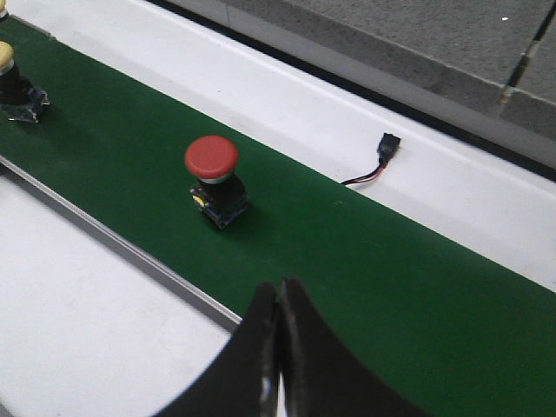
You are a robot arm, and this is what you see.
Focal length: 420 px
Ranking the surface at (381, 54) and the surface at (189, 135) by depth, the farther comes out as the surface at (381, 54).
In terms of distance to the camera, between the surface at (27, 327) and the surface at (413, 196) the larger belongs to the surface at (413, 196).
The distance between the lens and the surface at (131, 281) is 0.390 m.
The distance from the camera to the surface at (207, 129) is 0.400 m.
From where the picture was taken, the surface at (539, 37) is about 0.444 m away.
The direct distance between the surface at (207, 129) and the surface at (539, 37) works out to 0.354 m.
